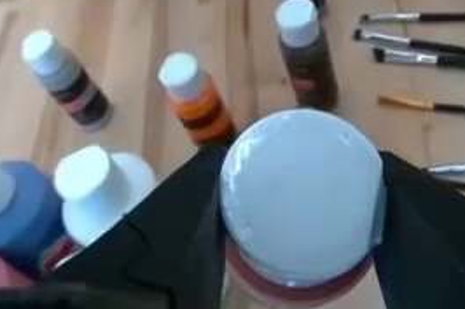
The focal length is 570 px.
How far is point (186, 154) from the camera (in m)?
0.449
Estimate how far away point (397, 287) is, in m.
0.088
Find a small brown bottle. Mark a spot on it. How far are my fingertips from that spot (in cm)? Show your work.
Where the fingertips would meet: at (296, 174), depth ~ 11.0 cm
Small brown bottle: at (303, 44), depth ~ 37.8 cm
Ahead = object depth - fingertip depth = 37.8 - 11.0 = 26.8 cm
Right of the fingertips ~ 2.9 cm
Down from the fingertips ~ -3.9 cm
Total distance = sqrt(ahead**2 + right**2 + down**2) = sqrt(26.8**2 + 2.9**2 + (-3.9)**2) = 27.2 cm
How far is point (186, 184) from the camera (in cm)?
8.9
